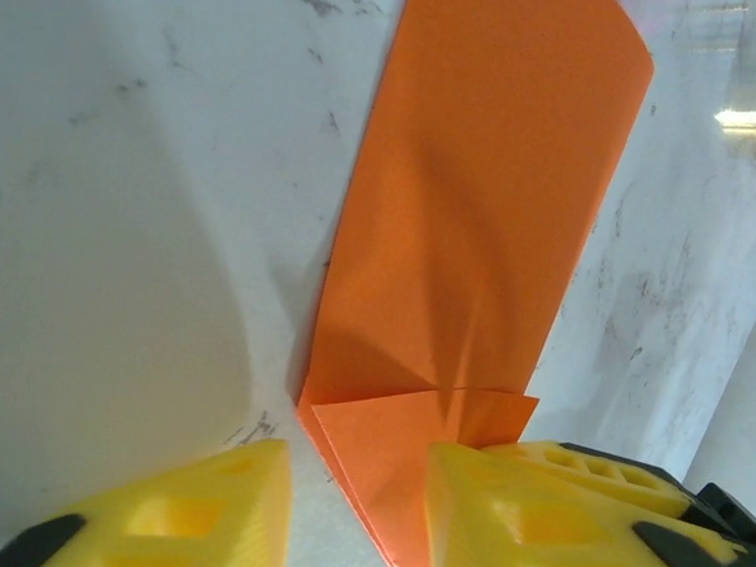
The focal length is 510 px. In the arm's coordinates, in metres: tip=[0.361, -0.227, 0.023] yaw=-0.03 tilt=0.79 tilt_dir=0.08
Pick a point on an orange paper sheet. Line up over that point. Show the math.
Orange paper sheet: pixel (506, 107)
Going straight down, the gripper lands at: (321, 440)
Offset right in the picture ~ 0.053 m
Offset up in the picture ~ 0.060 m
Picture right, in the arm's axes = (cos(yaw), sin(yaw)) = (cos(-0.03), sin(-0.03)) = (1.000, -0.030)
Picture up, in the arm's axes = (-sin(yaw), cos(yaw)) = (0.030, 1.000)
Move = offset right * picture right + offset up * picture up = 0.053 * (1.000, -0.030) + 0.060 * (0.030, 1.000) = (0.055, 0.058) m
Target = tip + move = (0.361, -0.227) + (0.055, 0.058) = (0.416, -0.169) m
Distance to move = sqrt(0.055**2 + 0.058**2) = 0.080 m
Already lined up (within 0.02 m)? 0.080 >= 0.02, so no
